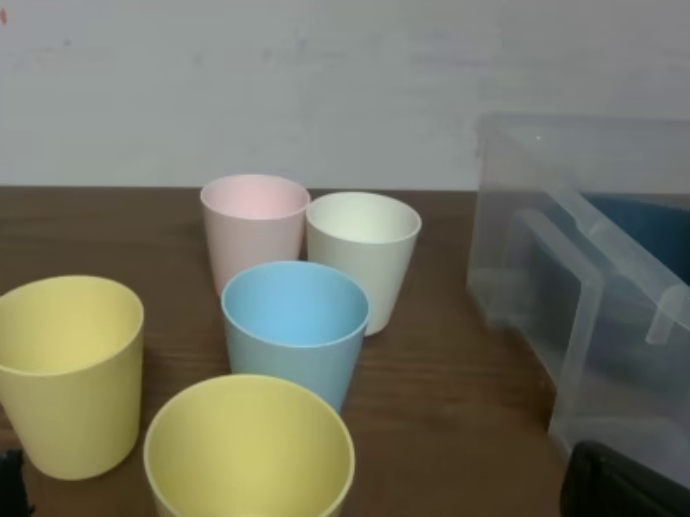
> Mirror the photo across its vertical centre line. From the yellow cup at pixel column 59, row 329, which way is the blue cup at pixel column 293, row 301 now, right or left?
left
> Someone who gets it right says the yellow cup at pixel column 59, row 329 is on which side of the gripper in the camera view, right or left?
left
